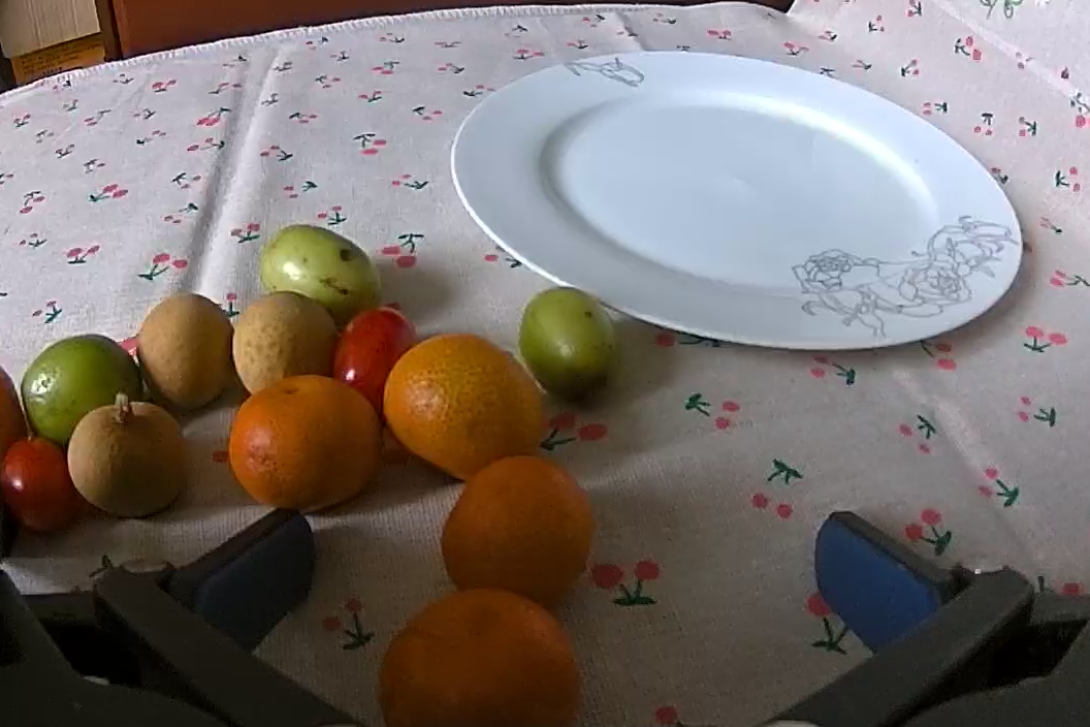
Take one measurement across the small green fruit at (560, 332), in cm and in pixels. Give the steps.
Actual span ≈ 2.9 cm
Edge pixels: (533, 296), (602, 388)
Span in pixels = √((602 - 533)² + (388 - 296)²) = 115 px
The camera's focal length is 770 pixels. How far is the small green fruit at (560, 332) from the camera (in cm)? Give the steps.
Distance = focal length × actual span / span in pixels = 770 × 2.9 / 115 = 19.4 cm
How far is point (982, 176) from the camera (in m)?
0.266
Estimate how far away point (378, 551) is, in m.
0.152
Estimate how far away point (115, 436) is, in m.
0.143
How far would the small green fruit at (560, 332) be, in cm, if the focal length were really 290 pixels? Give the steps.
Distance = focal length × actual span / span in pixels = 290 × 2.9 / 115 = 7.3 cm
